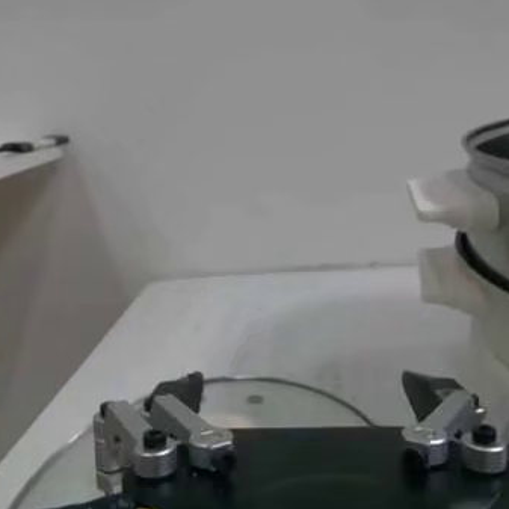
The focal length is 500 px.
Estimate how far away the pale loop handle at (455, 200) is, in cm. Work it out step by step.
Actual size: about 5.1 cm
Edges: (411, 200), (496, 200)
Size in the image = 496 - 411 = 85 px
Depth = focal length * actual size / size in the image = 500 * 5.1 / 85 = 30.0 cm
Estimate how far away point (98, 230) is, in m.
0.730
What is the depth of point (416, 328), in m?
0.539
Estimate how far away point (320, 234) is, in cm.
69.7
